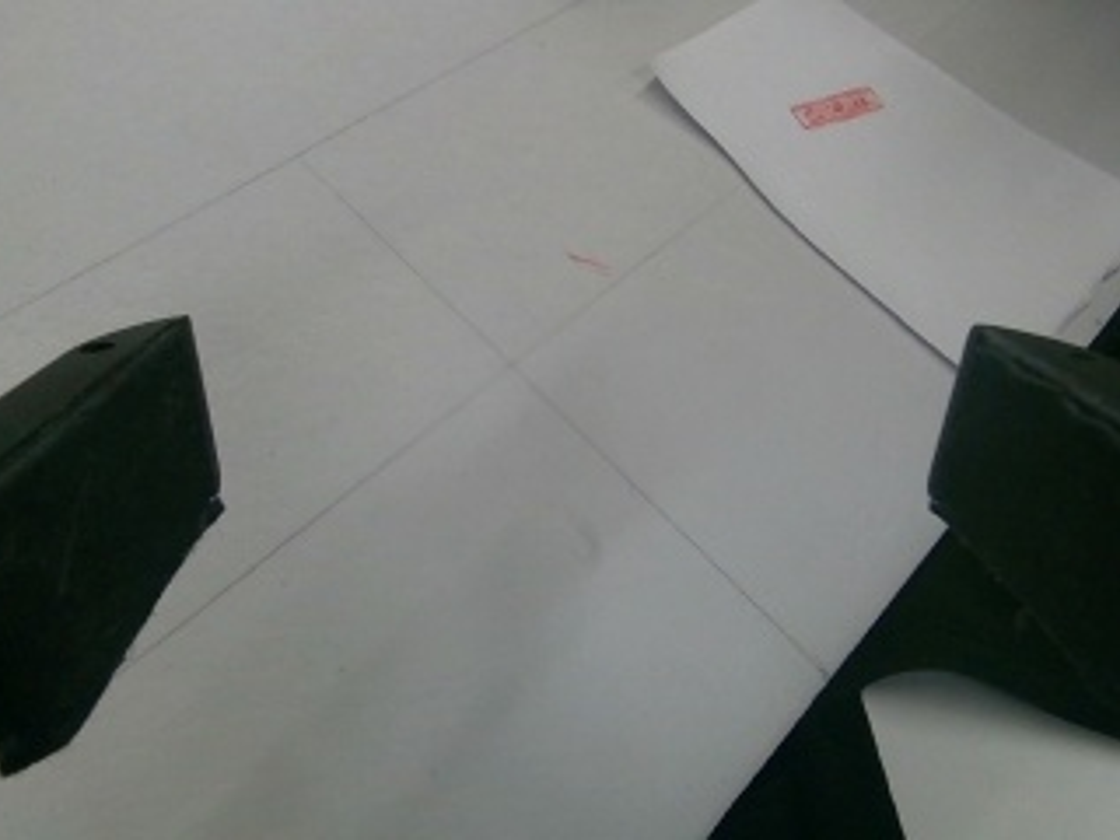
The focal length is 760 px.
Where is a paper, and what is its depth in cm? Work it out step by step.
Location: (960, 215)
Endpoints: (681, 47), (1087, 301)
Size in the image = sqrt((1087 - 681)**2 + (301 - 47)**2) = 479 px
True size ~ 15.4 cm
Depth = focal length * true size / size in the image = 760 * 15.4 / 479 = 24.4 cm
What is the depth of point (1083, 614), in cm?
6.9
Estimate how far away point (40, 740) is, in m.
0.06
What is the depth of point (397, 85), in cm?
23.9
